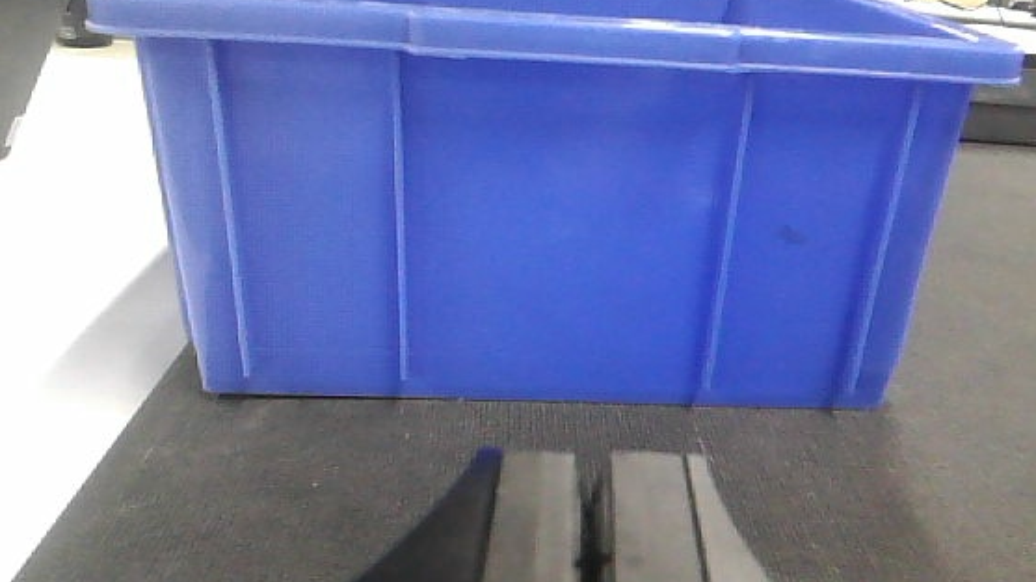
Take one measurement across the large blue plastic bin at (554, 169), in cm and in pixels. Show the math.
Actual span ~ 31.8 cm
Opposite edges: (158, 160), (945, 178)
Span in the image = sqrt((945 - 158)**2 + (178 - 160)**2) = 787 px
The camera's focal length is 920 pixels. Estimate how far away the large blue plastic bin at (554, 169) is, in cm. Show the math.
Depth = focal length * actual span / span in the image = 920 * 31.8 / 787 = 37.2 cm
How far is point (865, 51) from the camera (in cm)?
34.8
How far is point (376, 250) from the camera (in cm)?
38.4
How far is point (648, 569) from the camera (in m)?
0.095
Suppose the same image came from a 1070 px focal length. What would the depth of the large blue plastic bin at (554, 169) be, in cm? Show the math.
Depth = focal length * actual span / span in the image = 1070 * 31.8 / 787 = 43.2 cm
